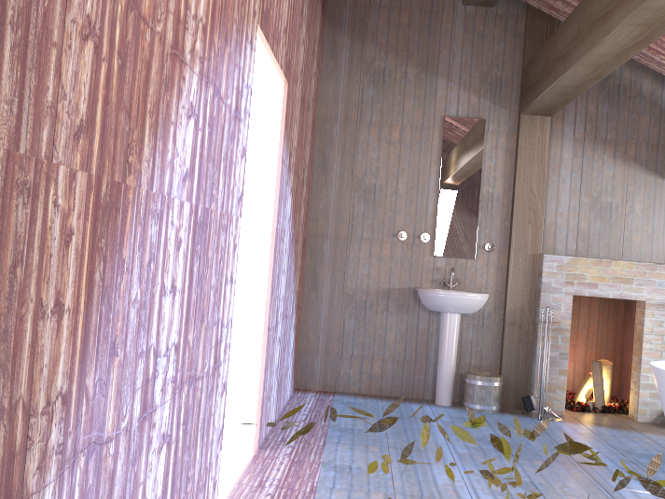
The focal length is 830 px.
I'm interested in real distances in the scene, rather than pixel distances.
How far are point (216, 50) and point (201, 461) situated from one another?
1.52 m

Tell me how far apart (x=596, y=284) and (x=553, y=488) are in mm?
2676

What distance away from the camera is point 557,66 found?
18.5ft

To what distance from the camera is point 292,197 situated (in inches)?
221

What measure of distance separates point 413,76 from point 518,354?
99.0 inches

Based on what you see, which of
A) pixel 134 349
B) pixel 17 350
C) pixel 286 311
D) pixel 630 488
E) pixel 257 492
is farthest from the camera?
pixel 286 311

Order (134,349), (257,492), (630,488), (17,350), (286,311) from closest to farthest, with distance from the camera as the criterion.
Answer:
(17,350) < (134,349) < (257,492) < (630,488) < (286,311)

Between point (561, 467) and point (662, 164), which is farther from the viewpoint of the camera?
point (662, 164)

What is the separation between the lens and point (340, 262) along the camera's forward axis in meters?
7.06

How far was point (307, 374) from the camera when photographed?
7058 mm

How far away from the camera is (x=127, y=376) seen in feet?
6.80

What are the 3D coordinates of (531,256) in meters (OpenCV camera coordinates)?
(1.66, 0.05, 6.90)

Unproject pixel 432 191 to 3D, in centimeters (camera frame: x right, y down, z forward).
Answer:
(85, -49, 703)

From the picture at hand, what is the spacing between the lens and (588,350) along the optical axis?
8134 mm

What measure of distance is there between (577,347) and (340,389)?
260cm

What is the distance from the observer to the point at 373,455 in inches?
193

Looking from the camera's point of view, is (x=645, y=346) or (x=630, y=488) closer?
(x=630, y=488)

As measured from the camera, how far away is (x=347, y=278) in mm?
7050

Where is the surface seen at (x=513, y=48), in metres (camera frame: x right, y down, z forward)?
(1.55, -1.72, 7.02)

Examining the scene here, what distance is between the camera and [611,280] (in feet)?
22.2

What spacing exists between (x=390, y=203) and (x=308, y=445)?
2.62 metres

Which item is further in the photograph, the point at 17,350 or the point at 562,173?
the point at 562,173

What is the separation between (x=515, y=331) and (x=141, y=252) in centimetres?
525
